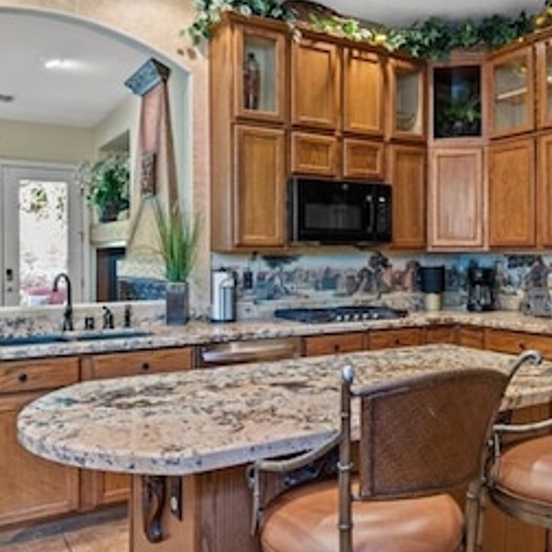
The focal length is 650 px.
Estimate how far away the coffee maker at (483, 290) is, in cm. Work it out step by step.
Opposite edges: (479, 264), (479, 312)
Actual size ≈ 36.1 cm
Size in pixels = 312 - 264 = 48 px
Distance = focal length · actual size / size in pixels = 650 · 36.1 / 48 = 488.9 cm
